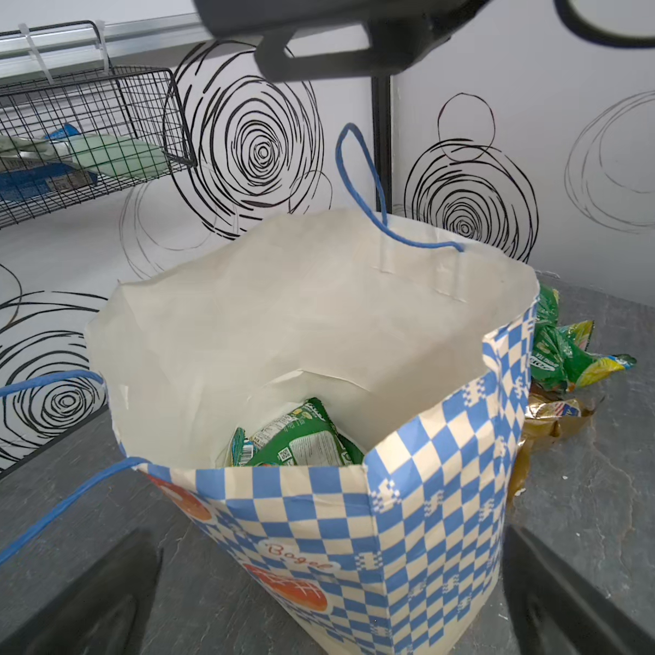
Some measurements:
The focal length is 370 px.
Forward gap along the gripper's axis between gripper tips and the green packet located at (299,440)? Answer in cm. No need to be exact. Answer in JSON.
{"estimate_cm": 27}
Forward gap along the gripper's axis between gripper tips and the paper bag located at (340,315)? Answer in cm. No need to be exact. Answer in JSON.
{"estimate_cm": 30}
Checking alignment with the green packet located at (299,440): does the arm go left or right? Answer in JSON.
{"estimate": "left"}
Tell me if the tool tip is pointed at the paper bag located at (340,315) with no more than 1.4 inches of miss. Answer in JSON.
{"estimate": false}
